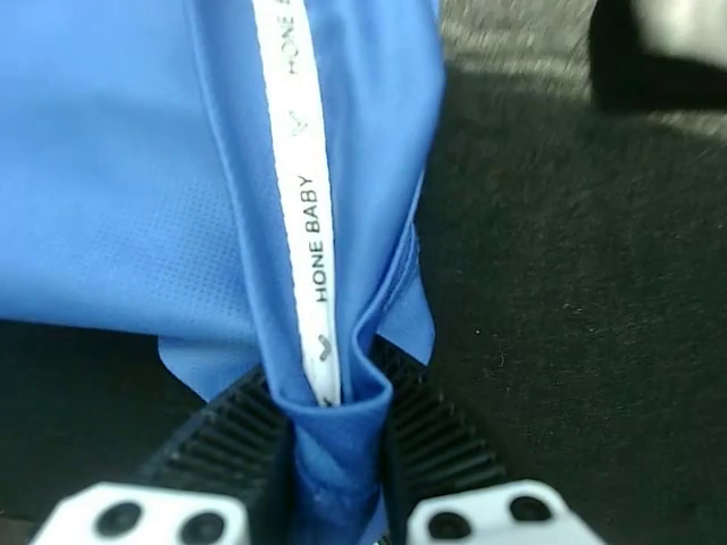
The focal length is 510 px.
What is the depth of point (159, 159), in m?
0.149
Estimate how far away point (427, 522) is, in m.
0.075
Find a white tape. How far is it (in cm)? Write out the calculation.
Pixel: (298, 170)
Endpoints: (281, 205), (330, 198)
Span in the image = sqrt((330 - 281)^2 + (205 - 198)^2) = 49 px
Actual span: about 1.1 cm
Distance from the camera = focal length * actual span / span in the image = 510 * 1.1 / 49 = 11.4 cm
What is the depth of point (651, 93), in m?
0.172
